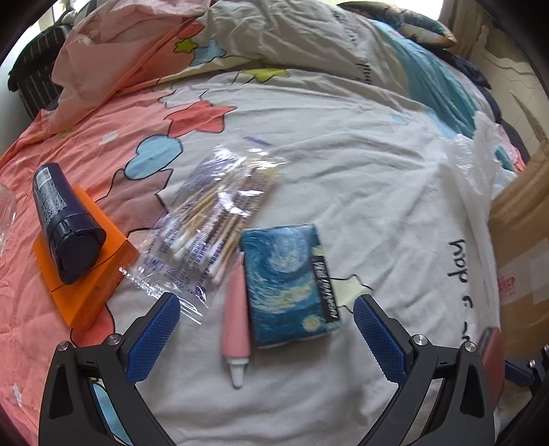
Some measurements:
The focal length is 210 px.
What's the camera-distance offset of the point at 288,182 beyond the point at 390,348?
94 mm
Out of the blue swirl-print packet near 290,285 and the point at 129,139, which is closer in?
the blue swirl-print packet near 290,285
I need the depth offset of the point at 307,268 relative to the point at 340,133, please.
-81 mm
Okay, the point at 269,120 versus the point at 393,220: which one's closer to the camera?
the point at 393,220
